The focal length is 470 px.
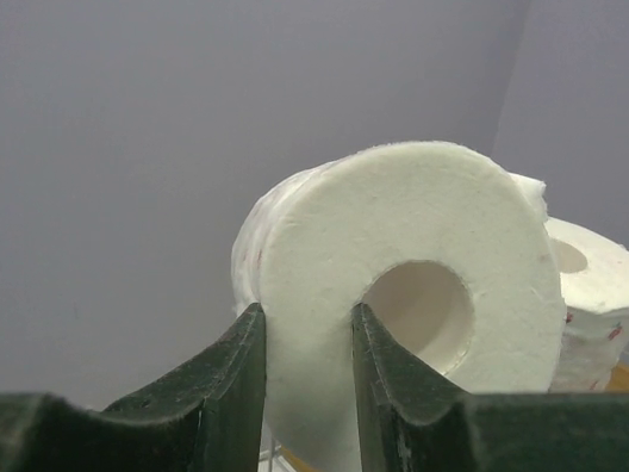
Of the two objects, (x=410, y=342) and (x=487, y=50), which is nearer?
(x=410, y=342)

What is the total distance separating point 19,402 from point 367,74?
20.63 inches

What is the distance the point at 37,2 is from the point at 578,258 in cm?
43.9

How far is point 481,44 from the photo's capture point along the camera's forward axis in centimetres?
55.7

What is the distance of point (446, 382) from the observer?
82 mm

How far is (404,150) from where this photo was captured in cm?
13.3

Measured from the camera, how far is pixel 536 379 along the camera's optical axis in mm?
153

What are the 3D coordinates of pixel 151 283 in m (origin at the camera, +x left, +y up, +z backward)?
(0.183, -0.053, -0.531)

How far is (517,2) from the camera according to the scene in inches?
21.62

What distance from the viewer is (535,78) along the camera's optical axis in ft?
1.838

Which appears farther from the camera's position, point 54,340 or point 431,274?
point 54,340

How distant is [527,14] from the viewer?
56.0 centimetres

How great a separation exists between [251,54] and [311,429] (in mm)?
398

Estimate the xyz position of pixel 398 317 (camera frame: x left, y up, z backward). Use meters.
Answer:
(-0.030, -0.029, -0.166)

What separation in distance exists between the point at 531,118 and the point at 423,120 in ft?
0.449

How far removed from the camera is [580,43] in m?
0.503

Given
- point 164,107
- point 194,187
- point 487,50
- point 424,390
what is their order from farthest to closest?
point 487,50, point 194,187, point 164,107, point 424,390

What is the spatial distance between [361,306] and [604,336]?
0.184 m

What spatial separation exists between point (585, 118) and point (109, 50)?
1.612 ft

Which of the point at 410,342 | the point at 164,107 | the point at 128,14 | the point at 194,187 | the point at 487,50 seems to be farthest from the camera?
the point at 487,50

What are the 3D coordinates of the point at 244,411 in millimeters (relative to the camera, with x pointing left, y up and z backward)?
(14, -34, -91)

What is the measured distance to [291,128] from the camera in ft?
1.677

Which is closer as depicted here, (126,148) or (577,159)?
(126,148)
